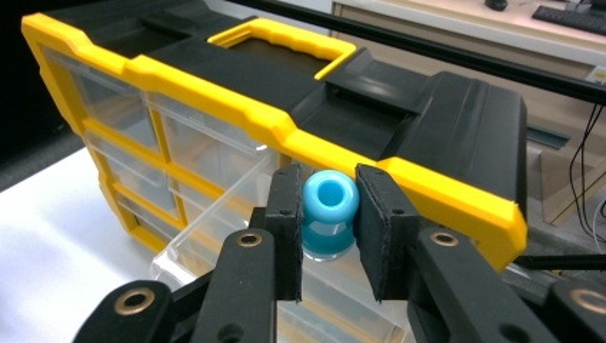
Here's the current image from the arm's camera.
### Estimate the camera's range to the spot at (x=483, y=190). I need it in mm.
149

### How far is the spot at (x=353, y=70) from where the picture was taken (mm)?
241

### Is the spot at (x=378, y=205) in excess of 180 millimetres from the lens? Yes or no?
No.

### How far away from the viewer does the spot at (x=279, y=137) sit (mm)?
177

